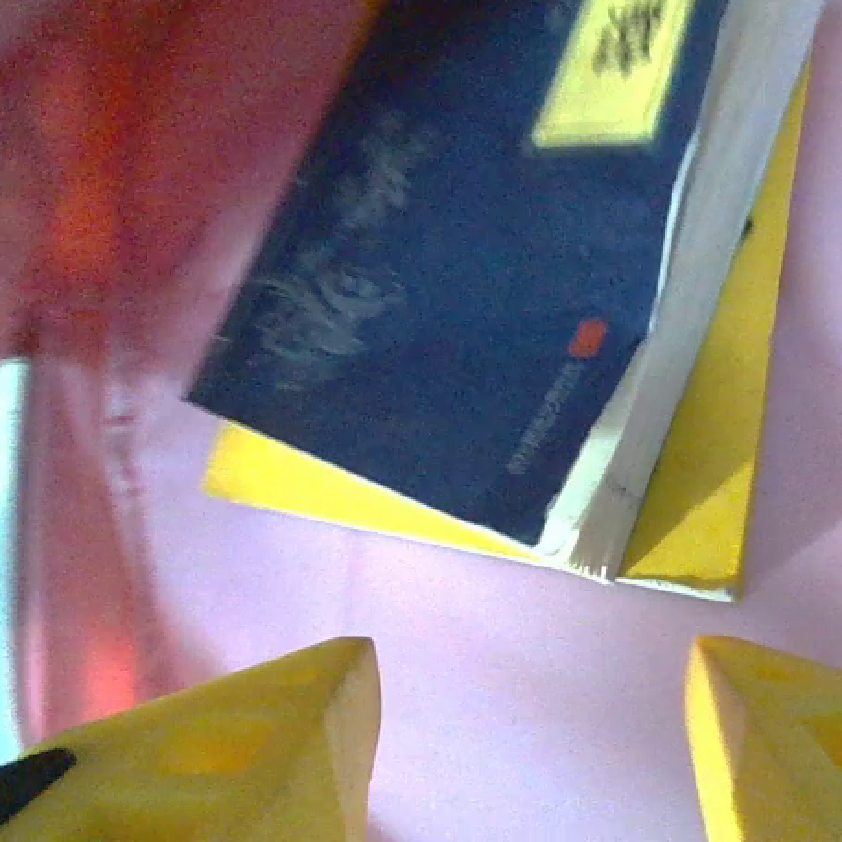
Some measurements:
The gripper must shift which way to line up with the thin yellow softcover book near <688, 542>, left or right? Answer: Right
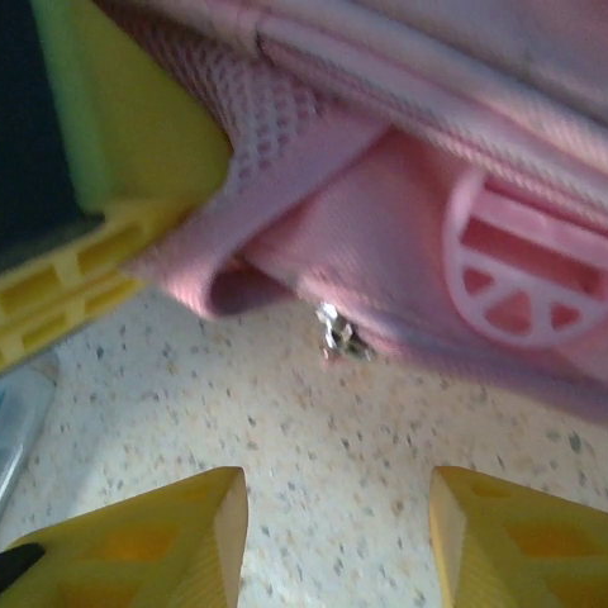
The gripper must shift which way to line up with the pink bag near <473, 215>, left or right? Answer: Right
